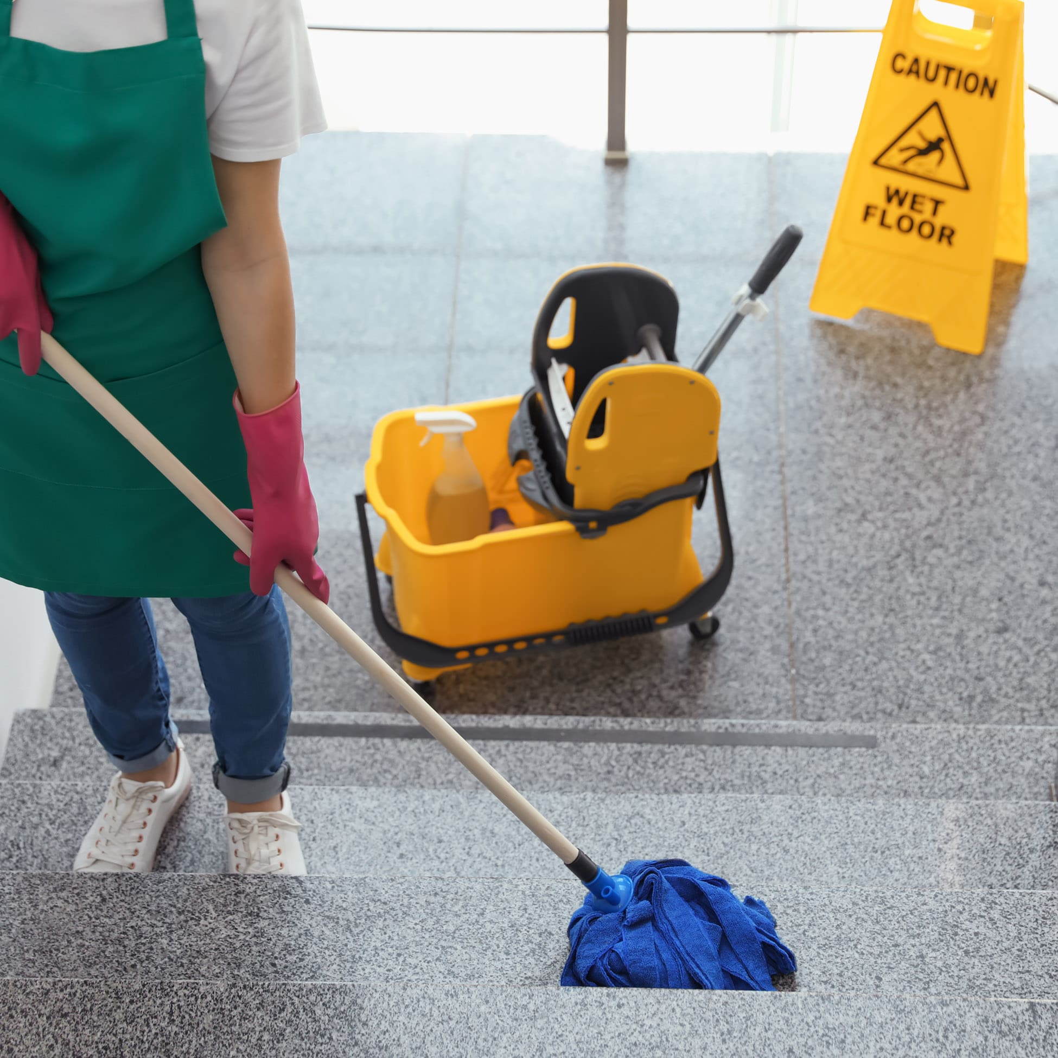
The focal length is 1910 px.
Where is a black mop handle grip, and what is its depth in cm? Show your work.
Position in the image: (776, 259)
Edges: (753, 292), (798, 228)
Size in the image = sqrt((798 - 753)^2 + (292 - 228)^2) = 78 px
Physical size ≈ 12.2 cm
Depth = focal length * physical size / size in the image = 1910 * 12.2 / 78 = 298.7 cm
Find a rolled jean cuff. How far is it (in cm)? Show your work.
Position in the image: (251, 785)
Edges: (214, 785), (289, 783)
Size in the image = sqrt((289 - 214)^2 + (785 - 783)^2) = 75 px
Physical size ≈ 10.3 cm
Depth = focal length * physical size / size in the image = 1910 * 10.3 / 75 = 262.3 cm
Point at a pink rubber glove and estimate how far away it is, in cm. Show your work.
Position in the image: (278, 497)
Edges: (272, 408), (317, 597)
Size in the image = sqrt((317 - 272)^2 + (597 - 408)^2) = 194 px
Physical size ≈ 23.4 cm
Depth = focal length * physical size / size in the image = 1910 * 23.4 / 194 = 230.4 cm
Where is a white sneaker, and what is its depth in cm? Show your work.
Position in the image: (132, 822)
Edges: (80, 872), (186, 756)
Size in the image = sqrt((186 - 80)^2 + (872 - 756)^2) = 157 px
Physical size ≈ 22.2 cm
Depth = focal length * physical size / size in the image = 1910 * 22.2 / 157 = 270.1 cm
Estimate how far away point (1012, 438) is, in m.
3.738
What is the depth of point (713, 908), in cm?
242.6
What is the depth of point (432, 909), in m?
2.494
